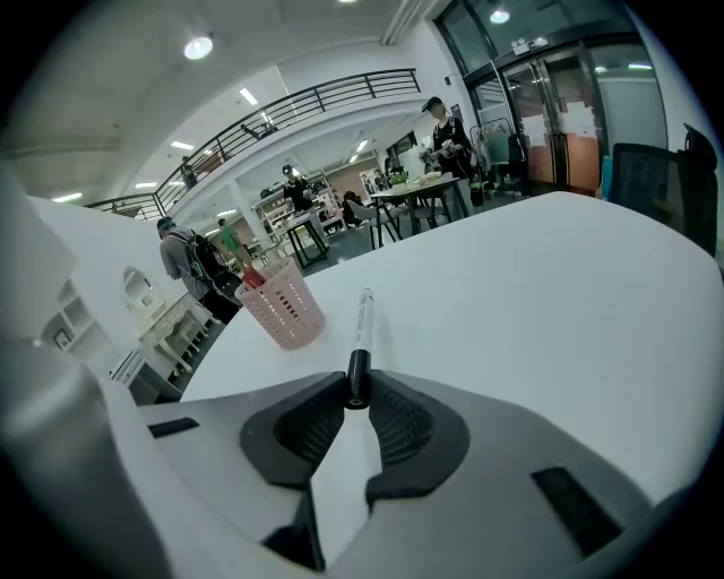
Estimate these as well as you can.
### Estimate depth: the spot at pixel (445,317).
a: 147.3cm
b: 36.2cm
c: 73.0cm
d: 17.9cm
d

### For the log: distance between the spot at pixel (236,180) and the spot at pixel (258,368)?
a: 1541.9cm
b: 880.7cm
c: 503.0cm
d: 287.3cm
c

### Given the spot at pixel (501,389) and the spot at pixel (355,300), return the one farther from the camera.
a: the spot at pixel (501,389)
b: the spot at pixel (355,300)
b

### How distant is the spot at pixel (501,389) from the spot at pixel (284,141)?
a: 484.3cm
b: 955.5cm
a

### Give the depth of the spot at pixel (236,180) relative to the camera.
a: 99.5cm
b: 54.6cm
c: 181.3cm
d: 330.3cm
d

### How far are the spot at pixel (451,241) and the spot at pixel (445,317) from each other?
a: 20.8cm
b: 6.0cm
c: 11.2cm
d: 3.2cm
a

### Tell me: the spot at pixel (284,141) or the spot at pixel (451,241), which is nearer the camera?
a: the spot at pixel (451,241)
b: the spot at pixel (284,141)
a

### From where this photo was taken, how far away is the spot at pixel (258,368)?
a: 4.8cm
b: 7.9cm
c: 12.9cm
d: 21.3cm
d

